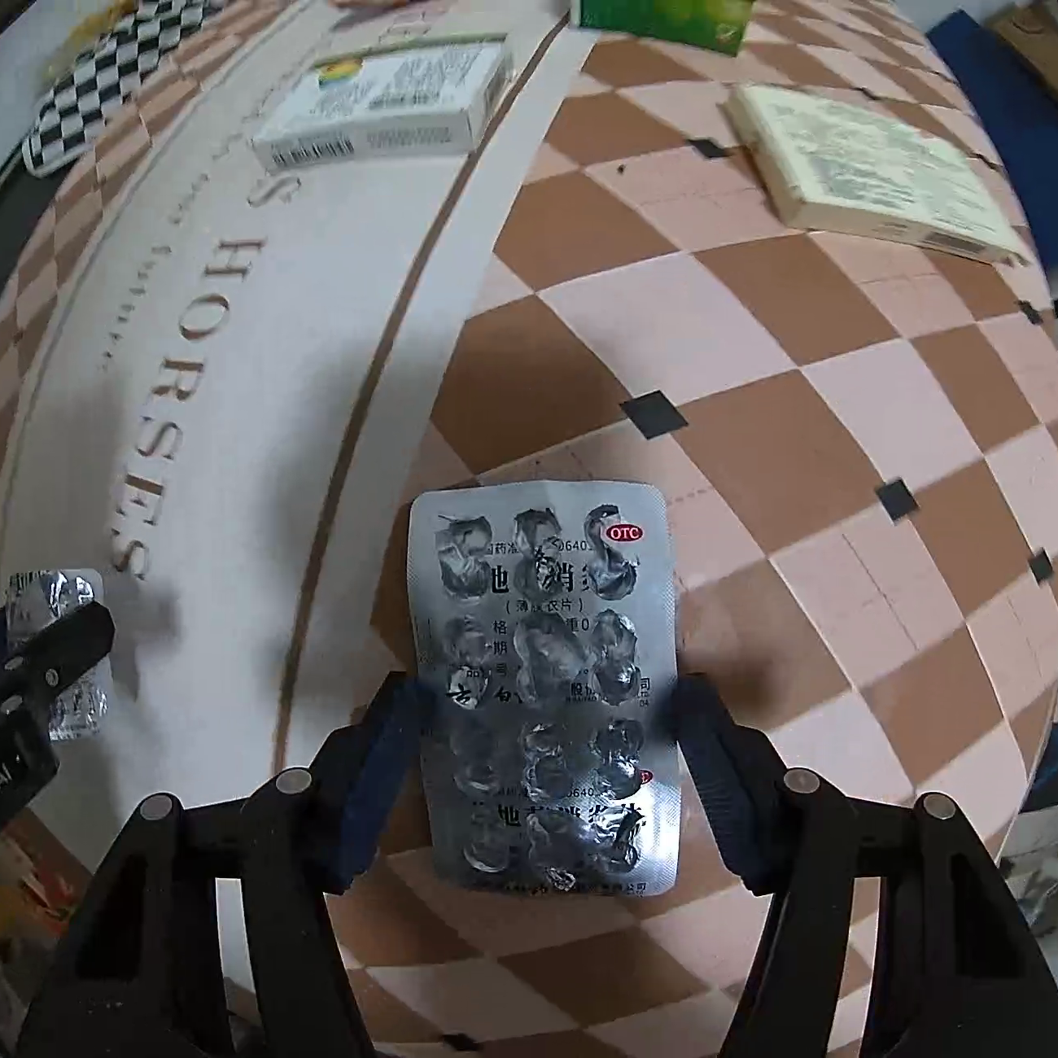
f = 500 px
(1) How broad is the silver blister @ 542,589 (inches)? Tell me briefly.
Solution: The breadth of the silver blister @ 542,589 is about 2.1 in.
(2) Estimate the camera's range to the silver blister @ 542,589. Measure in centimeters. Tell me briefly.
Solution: From where the picture was taken, the silver blister @ 542,589 is about 11.5 cm away.
